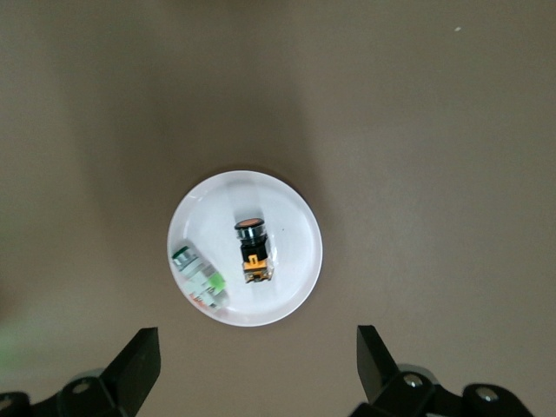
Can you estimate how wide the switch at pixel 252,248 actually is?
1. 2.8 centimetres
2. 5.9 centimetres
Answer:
1.
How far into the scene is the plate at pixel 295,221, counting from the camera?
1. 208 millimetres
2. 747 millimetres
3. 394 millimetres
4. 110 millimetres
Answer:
3.
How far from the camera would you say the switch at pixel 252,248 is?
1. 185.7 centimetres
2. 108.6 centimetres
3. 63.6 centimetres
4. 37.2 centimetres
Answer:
4.
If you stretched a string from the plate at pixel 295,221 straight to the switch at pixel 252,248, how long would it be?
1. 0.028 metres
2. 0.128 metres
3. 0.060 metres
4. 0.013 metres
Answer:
3.
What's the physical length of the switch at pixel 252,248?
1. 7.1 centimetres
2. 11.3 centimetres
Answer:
1.
